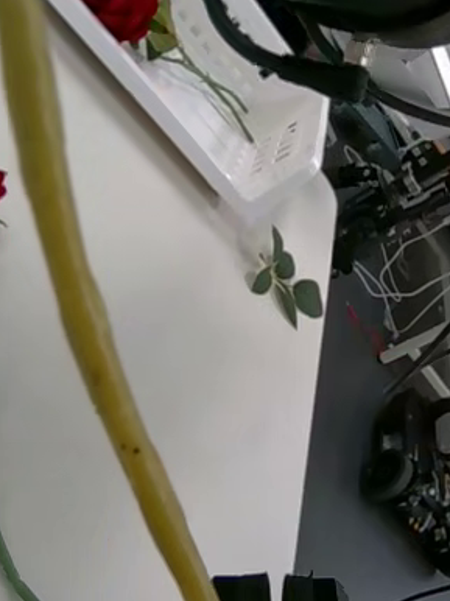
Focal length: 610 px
**Question:** i need the depth for the surface at (402, 522)
[m] Format: JSON
**Answer:** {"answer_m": 2.323}

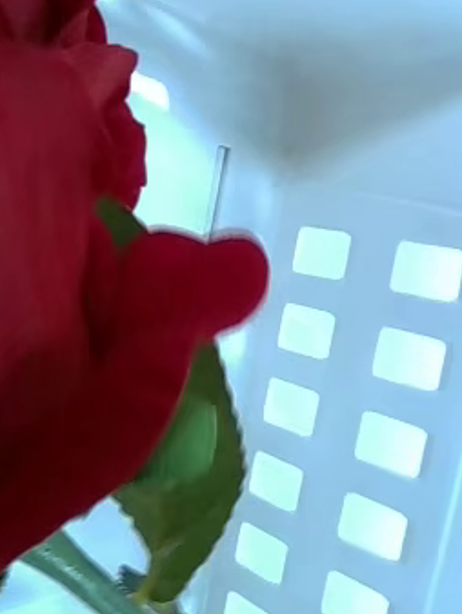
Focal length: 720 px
**Question:** i need the depth for the surface at (93, 513)
[m] Format: JSON
**Answer:** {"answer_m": 0.219}

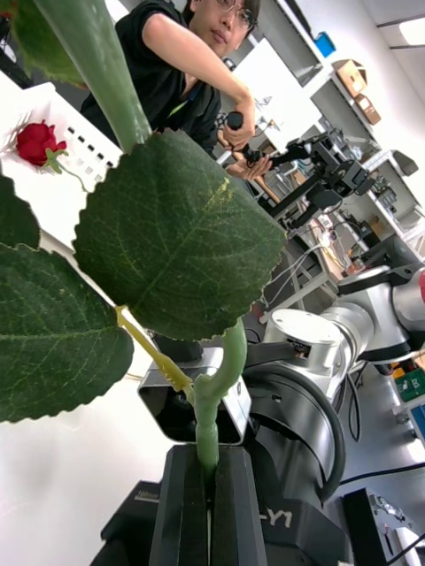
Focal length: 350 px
**Question:** i need the depth for the surface at (403, 386)
[m] Format: JSON
**Answer:** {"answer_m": 4.510}

